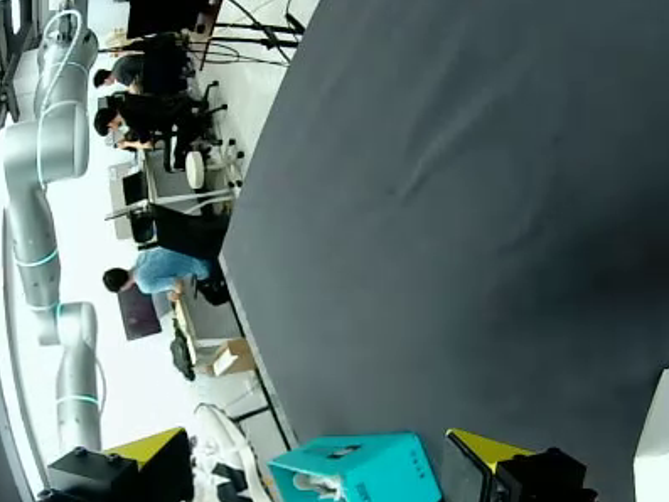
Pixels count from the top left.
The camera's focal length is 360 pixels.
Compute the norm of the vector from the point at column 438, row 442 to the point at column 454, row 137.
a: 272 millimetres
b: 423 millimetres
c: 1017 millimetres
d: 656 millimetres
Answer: b
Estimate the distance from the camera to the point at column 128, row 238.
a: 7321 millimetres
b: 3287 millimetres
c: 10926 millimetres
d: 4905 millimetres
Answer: b
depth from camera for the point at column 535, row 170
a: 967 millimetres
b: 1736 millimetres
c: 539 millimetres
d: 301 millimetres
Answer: d
